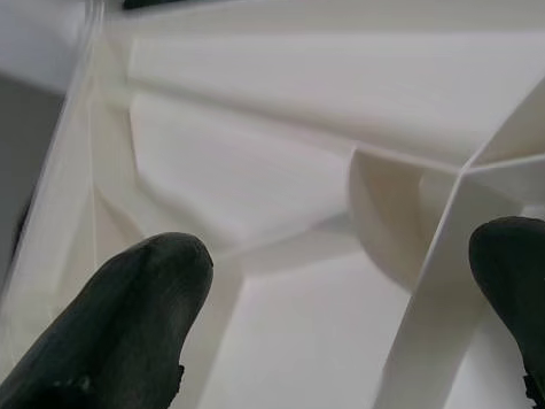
Q: Can you tell how far point (6, 396) is from the camera in centimeters? Answer in a sentence.
A: The depth of point (6, 396) is 6.1 cm.
Q: What's the 3D distance point (6, 396) to point (470, 244) in centimeters? Answer in a sentence.
A: The Euclidean distance from point (6, 396) to point (470, 244) measures 8.7 cm.
Q: Tell me the distance from the viewpoint to point (508, 306). Answer in centimeters. Answer in a sentence.
A: Seen from the camera, point (508, 306) lies at a depth of 8.4 cm.
Q: Is point (157, 352) nearer the camera than point (458, 395) is?
A: yes
Q: Find the distance between point (142, 313) and point (458, 395). Answer in centimeters. Answer in a sentence.
A: The distance of point (142, 313) from point (458, 395) is about 8.9 cm.
